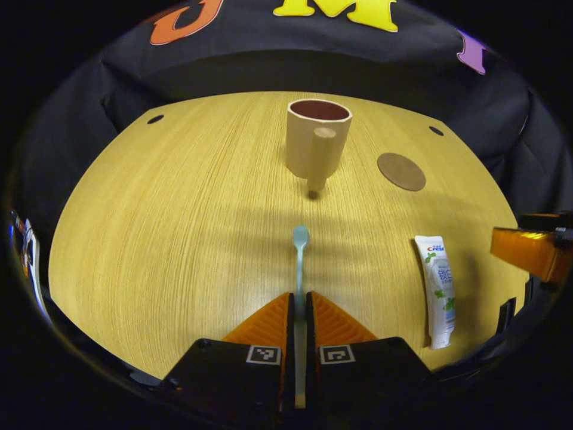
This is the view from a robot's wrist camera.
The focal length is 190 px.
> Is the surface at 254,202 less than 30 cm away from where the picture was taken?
yes
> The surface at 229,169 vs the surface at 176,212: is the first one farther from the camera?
yes
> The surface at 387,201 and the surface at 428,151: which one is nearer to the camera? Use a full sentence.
Between the surface at 387,201 and the surface at 428,151, the one that comes first in depth is the surface at 387,201.
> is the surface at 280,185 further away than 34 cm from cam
no
